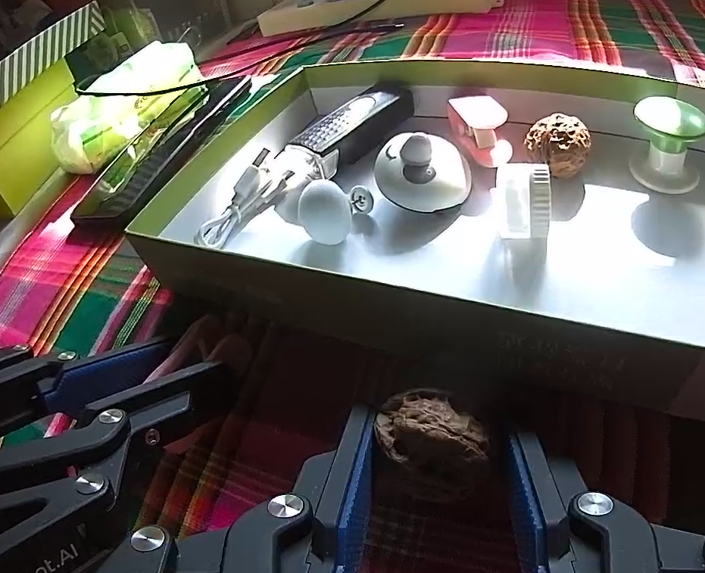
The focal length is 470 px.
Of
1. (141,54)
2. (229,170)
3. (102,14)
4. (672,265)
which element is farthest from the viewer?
(102,14)

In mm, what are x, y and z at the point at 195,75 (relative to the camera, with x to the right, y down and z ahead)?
(-146, -186, 371)

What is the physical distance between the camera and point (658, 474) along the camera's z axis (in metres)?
0.10

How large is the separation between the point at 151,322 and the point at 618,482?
190 millimetres

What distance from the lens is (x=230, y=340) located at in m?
0.15

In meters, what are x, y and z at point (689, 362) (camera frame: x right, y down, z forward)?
(0.078, 0.018, 0.087)

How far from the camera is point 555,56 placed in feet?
0.88

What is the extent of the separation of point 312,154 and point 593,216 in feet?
0.41

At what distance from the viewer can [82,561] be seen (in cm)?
7.6

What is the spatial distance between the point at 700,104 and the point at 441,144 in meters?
0.12

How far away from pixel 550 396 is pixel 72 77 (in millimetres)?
526

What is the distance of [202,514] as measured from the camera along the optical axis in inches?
5.14

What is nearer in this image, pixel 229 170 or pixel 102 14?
pixel 229 170

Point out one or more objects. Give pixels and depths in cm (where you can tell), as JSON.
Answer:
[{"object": "white cable", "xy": [241, 209]}, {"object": "green-topped spool", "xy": [669, 141], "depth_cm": 14.9}, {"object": "brown walnut", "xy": [434, 455], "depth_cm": 10.0}, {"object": "white knobbed lid", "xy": [422, 171], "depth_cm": 17.8}, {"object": "pale ball", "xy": [324, 213], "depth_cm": 17.8}]

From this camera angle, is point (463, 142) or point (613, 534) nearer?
point (613, 534)

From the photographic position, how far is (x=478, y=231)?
0.568 ft

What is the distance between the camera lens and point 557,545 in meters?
0.07

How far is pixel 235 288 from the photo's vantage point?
0.16 meters
